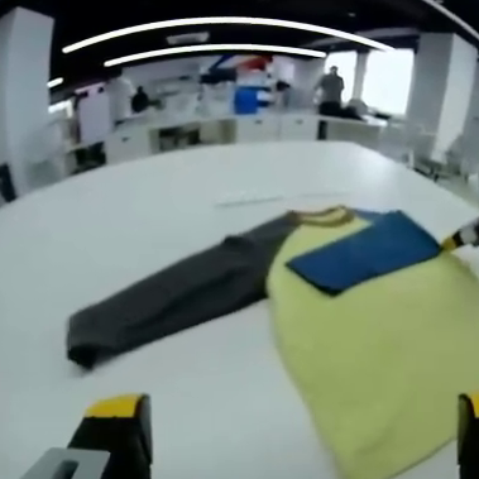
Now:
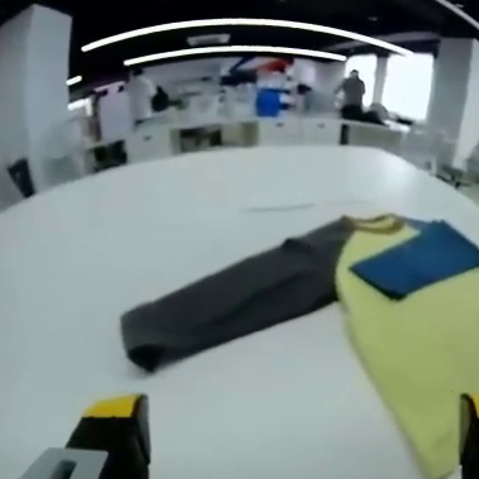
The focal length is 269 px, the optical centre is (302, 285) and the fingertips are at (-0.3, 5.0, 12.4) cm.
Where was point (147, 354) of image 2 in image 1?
[84, 353]
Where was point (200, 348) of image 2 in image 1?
[134, 345]
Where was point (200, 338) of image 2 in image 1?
[133, 336]
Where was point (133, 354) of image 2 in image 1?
[71, 353]
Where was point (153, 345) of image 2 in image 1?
[92, 344]
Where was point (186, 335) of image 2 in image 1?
[120, 334]
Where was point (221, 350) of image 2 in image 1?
[154, 348]
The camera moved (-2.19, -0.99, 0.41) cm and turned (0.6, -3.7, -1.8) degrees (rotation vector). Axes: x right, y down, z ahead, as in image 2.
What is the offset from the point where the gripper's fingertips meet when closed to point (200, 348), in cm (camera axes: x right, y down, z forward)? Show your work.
Same point in image 1: (134, 345)
Lens distortion: too large to triangulate
Depth by eye ≈ 26.5 cm
Right of the camera ≈ -10.8 cm
Down from the camera ≈ 6.6 cm
From the fingertips = (right, down, depth) − fingertips = (-10.8, 6.6, 26.5) − (-0.3, 5.0, 12.4) = (-10.5, 1.6, 14.1) cm
If I closed now, would that point be between the fingertips? no
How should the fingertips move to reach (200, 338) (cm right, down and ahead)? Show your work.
Same point in image 1: (133, 336)
Lens distortion: too large to triangulate
Depth by eye ≈ 27.1 cm
Right of the camera ≈ -11.0 cm
Down from the camera ≈ 5.7 cm
From the fingertips = (right, down, depth) − fingertips = (-11.0, 5.7, 27.1) − (-0.3, 5.0, 12.4) = (-10.7, 0.7, 14.7) cm
If I closed now, would that point be between the fingertips? no
